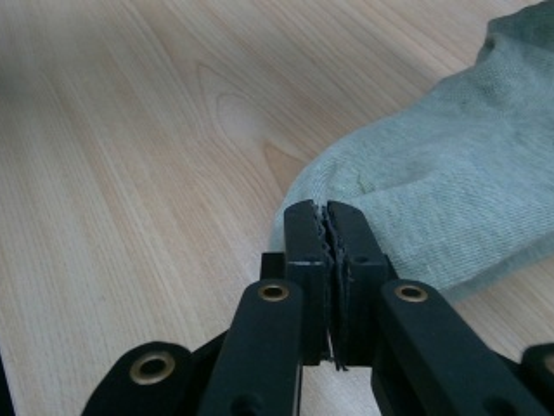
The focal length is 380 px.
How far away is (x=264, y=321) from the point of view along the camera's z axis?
0.06 meters

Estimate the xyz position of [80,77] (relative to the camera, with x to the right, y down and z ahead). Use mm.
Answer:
(-108, -72, 210)

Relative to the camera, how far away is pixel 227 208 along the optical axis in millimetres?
166

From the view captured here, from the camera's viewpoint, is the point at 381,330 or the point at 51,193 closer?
the point at 381,330

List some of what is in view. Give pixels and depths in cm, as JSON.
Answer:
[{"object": "sock", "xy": [483, 174], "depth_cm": 11.1}]

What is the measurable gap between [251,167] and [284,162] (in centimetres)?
1.6

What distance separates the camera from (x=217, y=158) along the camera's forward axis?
0.592ft

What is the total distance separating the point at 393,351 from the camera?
0.205 feet

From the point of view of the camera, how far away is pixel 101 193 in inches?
6.70

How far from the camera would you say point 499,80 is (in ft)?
0.50

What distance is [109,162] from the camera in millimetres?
179

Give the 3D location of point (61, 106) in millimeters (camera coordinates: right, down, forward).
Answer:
(-112, -53, 199)

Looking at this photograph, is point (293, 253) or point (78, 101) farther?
point (78, 101)

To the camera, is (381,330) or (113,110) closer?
(381,330)

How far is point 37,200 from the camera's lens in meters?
0.17

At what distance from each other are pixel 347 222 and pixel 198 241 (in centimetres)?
8.4

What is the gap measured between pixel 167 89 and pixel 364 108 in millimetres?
106

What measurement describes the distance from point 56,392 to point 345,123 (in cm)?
16.4
